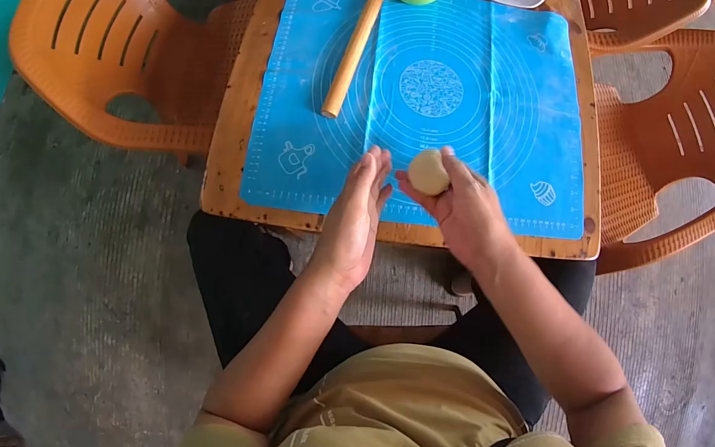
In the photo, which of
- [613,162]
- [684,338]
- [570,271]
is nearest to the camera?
[570,271]

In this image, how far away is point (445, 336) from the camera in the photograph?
23.74 inches

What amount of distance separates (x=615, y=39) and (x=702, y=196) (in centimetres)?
102.0

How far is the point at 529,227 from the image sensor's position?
1.619ft

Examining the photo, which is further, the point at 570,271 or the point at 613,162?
the point at 613,162

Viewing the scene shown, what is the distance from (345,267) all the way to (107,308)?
1.117 metres

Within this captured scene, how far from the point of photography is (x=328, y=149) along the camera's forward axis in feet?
1.643

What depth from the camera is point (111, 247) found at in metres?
1.082

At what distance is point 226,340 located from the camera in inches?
21.22

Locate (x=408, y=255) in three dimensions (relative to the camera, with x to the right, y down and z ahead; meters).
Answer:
(0.144, 0.091, 1.081)

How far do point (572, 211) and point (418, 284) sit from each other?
0.627 metres

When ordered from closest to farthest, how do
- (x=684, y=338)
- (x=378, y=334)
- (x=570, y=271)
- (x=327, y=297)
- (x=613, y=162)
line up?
(x=327, y=297), (x=570, y=271), (x=378, y=334), (x=613, y=162), (x=684, y=338)

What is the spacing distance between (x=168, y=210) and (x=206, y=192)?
0.711 meters

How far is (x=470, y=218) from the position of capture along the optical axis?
36.9 cm

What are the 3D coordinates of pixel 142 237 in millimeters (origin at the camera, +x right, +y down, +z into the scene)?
(-688, 57, 1075)

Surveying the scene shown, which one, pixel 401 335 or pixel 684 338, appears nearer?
pixel 401 335

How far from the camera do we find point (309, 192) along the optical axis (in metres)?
0.496

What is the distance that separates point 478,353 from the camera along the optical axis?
0.559 metres

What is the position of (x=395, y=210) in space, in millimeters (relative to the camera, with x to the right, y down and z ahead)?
(49, -17, 491)

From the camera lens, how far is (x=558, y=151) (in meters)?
0.508

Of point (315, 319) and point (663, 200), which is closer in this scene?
point (315, 319)

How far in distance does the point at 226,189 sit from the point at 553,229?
46.1 cm

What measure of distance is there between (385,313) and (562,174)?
0.696 m
